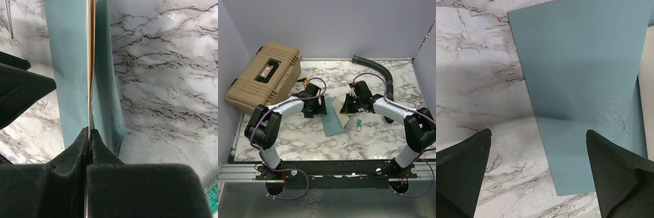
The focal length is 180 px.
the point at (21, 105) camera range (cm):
18.2
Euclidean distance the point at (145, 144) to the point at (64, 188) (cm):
17.2
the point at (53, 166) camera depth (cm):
7.4
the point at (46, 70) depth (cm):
25.2
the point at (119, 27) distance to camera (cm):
18.1
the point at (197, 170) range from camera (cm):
18.9
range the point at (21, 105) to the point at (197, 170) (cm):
19.0
